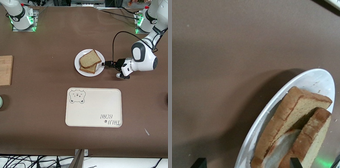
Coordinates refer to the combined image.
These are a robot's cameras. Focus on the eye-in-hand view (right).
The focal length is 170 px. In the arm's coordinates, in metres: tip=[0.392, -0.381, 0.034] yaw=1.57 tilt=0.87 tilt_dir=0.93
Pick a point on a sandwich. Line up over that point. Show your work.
Sandwich: pixel (292, 119)
Going straight down, the gripper lands at: (226, 143)
Gap right in the image ≈ 0.078 m
Gap up in the image ≈ 0.006 m
Image right, in the arm's axes = (cos(yaw), sin(yaw)) = (cos(1.57), sin(1.57)) = (0.001, 1.000)
Image up, in the arm's axes = (-sin(yaw), cos(yaw)) = (-1.000, 0.001)
Move = gap right × image right + gap up × image up = 0.078 × (0.001, 1.000) + 0.006 × (-1.000, 0.001) = (-0.006, 0.078) m
New position = tip + move = (0.392, -0.381) + (-0.006, 0.078) = (0.386, -0.303) m
Distance to move = √((-0.006)² + 0.078²) = 0.078 m
Lined up to begin with (within 0.02 m)? 0.078 ≥ 0.02, so no
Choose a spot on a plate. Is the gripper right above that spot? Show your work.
Plate: pixel (316, 83)
Going straight down, the gripper lands at: (226, 143)
Gap right in the image ≈ 0.138 m
Gap up in the image ≈ 0.032 m
Image right, in the arm's axes = (cos(yaw), sin(yaw)) = (cos(1.57), sin(1.57)) = (0.001, 1.000)
Image up, in the arm's axes = (-sin(yaw), cos(yaw)) = (-1.000, 0.001)
Move = gap right × image right + gap up × image up = 0.138 × (0.001, 1.000) + 0.032 × (-1.000, 0.001) = (-0.032, 0.138) m
New position = tip + move = (0.392, -0.381) + (-0.032, 0.138) = (0.360, -0.243) m
Distance to move = √((-0.032)² + 0.138²) = 0.142 m
Lined up (within 0.02 m)? 0.142 ≥ 0.02, so no
